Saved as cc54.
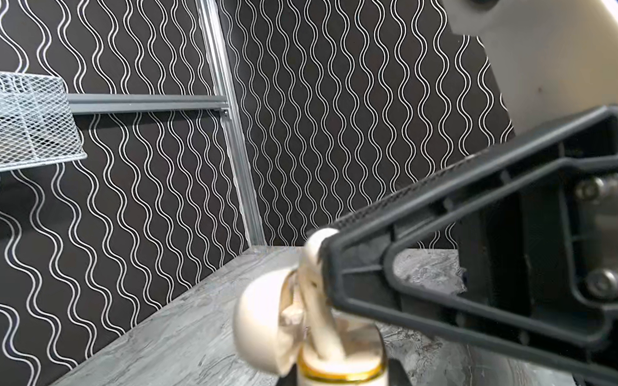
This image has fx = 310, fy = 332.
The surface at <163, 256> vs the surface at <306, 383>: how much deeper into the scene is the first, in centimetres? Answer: 66.8 centimetres
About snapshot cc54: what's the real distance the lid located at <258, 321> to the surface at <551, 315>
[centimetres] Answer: 7.6 centimetres
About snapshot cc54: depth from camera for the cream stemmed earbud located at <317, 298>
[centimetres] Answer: 7.4 centimetres
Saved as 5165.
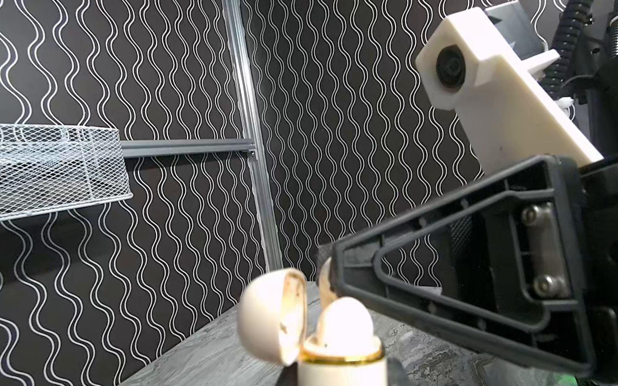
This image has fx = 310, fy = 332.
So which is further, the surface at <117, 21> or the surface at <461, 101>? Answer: The surface at <117, 21>
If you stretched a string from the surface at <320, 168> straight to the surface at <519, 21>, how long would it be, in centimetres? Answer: 74.5 centimetres
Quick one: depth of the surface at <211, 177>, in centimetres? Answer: 85.3 centimetres
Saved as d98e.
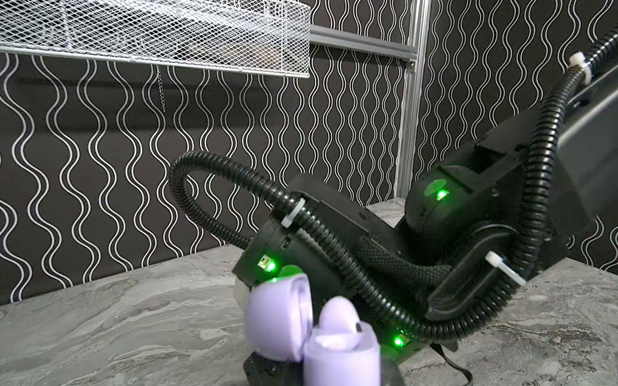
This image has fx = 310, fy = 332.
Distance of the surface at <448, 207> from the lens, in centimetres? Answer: 15.0 centimetres
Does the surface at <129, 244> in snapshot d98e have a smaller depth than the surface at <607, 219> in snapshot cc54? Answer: No
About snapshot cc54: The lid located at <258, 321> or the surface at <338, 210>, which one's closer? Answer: The lid located at <258, 321>
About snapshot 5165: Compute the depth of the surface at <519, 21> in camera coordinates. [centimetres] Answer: 13.0 centimetres
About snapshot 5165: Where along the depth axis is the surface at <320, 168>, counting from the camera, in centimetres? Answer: 87.3 centimetres
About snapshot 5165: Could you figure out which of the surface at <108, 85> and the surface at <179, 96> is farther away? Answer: The surface at <179, 96>
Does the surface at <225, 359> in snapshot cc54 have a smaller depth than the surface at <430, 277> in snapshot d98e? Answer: No
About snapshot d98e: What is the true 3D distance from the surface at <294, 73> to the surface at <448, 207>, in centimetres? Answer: 44.2 centimetres
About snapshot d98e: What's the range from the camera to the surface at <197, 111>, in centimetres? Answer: 59.9 centimetres
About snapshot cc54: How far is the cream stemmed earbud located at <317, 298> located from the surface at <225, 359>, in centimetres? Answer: 47.0 centimetres
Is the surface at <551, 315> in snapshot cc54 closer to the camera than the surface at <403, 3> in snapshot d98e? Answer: Yes
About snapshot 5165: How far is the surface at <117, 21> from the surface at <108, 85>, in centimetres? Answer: 13.1 centimetres
